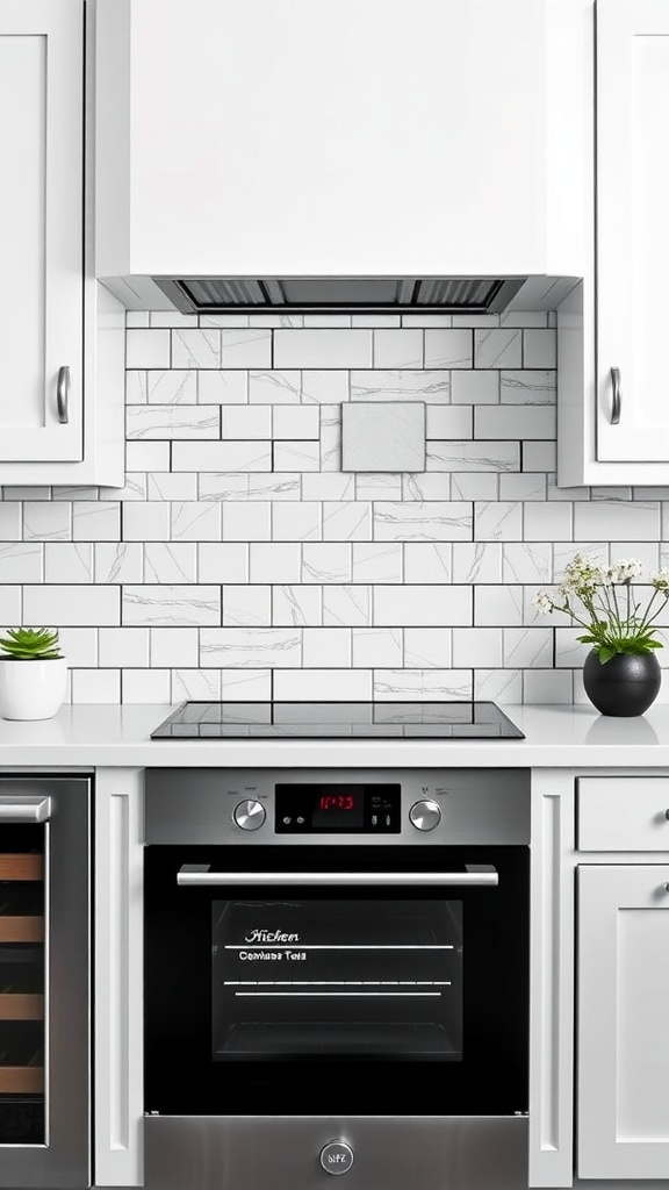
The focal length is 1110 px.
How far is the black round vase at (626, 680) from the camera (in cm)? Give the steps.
Edges: (583, 684), (660, 684)
Actual size ~ 16.6 cm
Apparent size = 660 - 583 = 77 px
Distance = focal length * actual size / apparent size = 1110 * 16.6 / 77 = 239.3 cm
